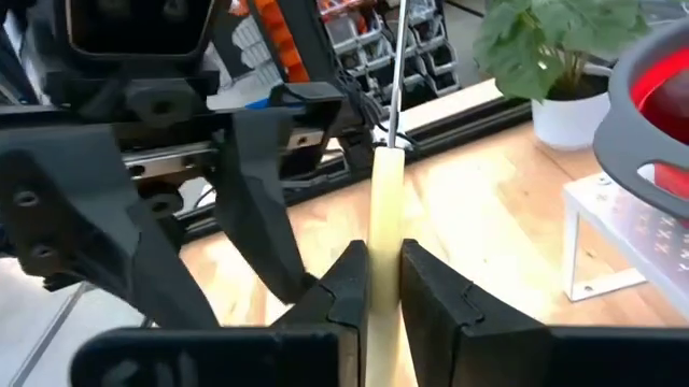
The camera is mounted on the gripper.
Please tell me the depth of the spot at pixel (354, 233) as seen from the camera. Answer in inches.
Answer: 19.2
Please compute the straight-line distance between the spot at pixel (565, 84) and the spot at pixel (615, 297). Answer in inches.
Answer: 10.0
Give the depth of the spot at pixel (537, 33) relative to the camera. Answer in inches.
Answer: 14.2
Out of the spot at pixel (635, 101) and the spot at pixel (20, 242), which one is the farther away?
Answer: spot at pixel (635, 101)
Between the spot at pixel (354, 233) and the spot at pixel (635, 101), how far is it? Answer in inches.
Answer: 13.8
Please report the distance between the lens and the spot at pixel (615, 297). Answer in inches.
Answer: 12.2
How far is the spot at pixel (537, 33) located from the spot at pixel (58, 138)? Answer in inches.
Answer: 16.3
